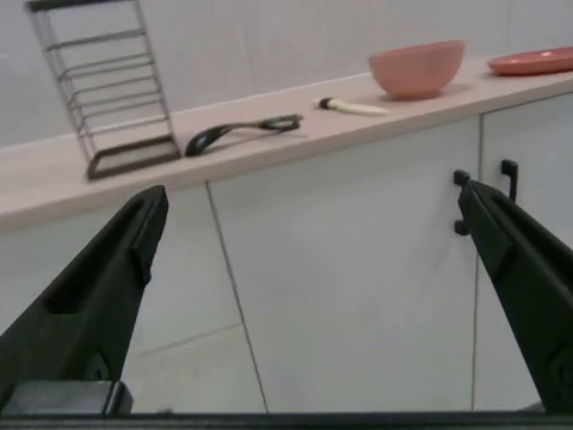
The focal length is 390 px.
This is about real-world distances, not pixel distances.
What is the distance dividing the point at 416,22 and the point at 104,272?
48.30 inches

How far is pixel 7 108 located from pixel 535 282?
1.106 meters

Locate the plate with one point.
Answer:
(544, 59)

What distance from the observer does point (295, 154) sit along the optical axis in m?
0.498

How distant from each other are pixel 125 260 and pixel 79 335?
1.04 inches

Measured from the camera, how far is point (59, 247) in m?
0.468

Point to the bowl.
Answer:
(417,68)

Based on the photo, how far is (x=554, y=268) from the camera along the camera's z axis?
0.302 feet

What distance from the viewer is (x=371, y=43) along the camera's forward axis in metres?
1.088

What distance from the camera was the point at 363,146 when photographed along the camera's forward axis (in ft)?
1.732

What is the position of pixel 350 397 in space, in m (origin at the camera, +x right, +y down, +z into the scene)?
(0.113, 0.321, 0.677)

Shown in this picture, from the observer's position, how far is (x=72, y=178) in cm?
52.3

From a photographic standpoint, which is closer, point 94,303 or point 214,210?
point 94,303

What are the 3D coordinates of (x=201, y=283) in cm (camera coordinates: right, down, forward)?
(-11.6, 9.4, 53.1)

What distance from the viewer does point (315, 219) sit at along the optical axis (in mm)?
546

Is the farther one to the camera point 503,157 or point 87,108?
point 87,108

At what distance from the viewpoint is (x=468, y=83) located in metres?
0.681

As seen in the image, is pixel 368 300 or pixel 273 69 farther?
pixel 273 69

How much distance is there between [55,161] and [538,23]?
1.410 meters
